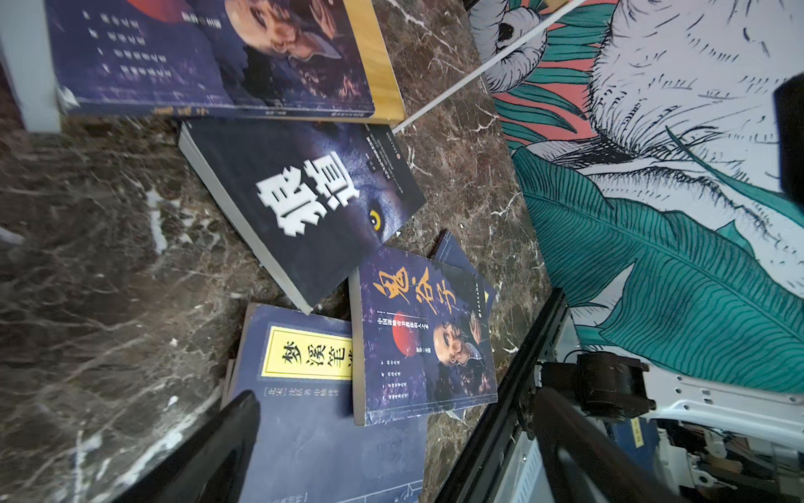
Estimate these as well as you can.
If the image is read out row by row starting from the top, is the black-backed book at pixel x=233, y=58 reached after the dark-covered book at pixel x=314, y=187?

no

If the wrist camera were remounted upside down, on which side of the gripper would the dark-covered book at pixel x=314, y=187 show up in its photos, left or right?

right

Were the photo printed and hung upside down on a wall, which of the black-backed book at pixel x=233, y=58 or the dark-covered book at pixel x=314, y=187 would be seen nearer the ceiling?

the dark-covered book

